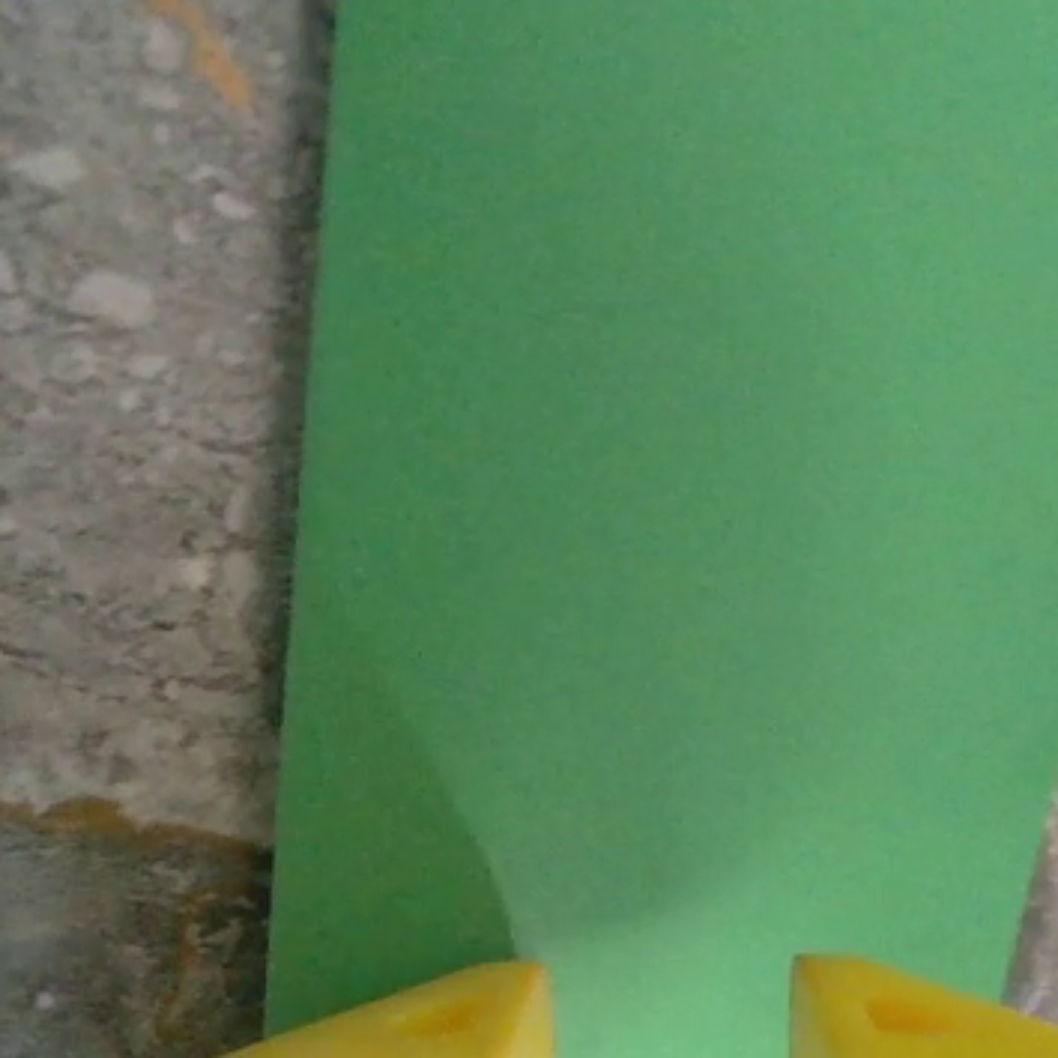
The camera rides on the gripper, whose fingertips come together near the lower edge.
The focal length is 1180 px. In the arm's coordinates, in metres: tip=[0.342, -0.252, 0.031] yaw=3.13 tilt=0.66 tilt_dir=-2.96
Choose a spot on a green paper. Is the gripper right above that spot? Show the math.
Green paper: at (724, 461)
Going straight down, the gripper lands at: (589, 957)
Error right in the picture ≈ 0.014 m
Error up in the picture ≈ 0.042 m
Picture right, in the arm's axes = (cos(yaw), sin(yaw)) = (cos(3.13), sin(3.13)) = (-1.000, 0.012)
Picture up, in the arm's axes = (-sin(yaw), cos(yaw)) = (-0.012, -1.000)
Move = error right * picture right + error up * picture up = 0.014 * (-1.000, 0.012) + 0.042 * (-0.012, -1.000) = (-0.015, -0.042) m
New position = tip + move = (0.342, -0.252) + (-0.015, -0.042) = (0.327, -0.294) m
Length of the move = sqrt((-0.015)^2 + (-0.042)^2) = 0.045 m
Lined up (within 0.02 m)? 0.045 >= 0.02, so no
